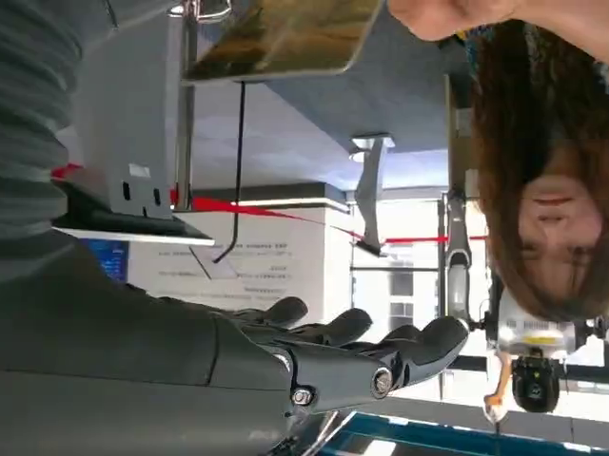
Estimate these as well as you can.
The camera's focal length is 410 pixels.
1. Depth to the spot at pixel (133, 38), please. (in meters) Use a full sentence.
The spot at pixel (133, 38) lies at roughly 1.177 meters from the camera.
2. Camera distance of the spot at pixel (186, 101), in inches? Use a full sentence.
From the lens, the spot at pixel (186, 101) is about 66.8 inches away.
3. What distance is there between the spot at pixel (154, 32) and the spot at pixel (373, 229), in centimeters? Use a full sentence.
The distance from the spot at pixel (154, 32) to the spot at pixel (373, 229) is 228.0 centimeters.
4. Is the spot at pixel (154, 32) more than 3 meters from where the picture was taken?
no
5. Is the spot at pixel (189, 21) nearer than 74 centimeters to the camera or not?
no
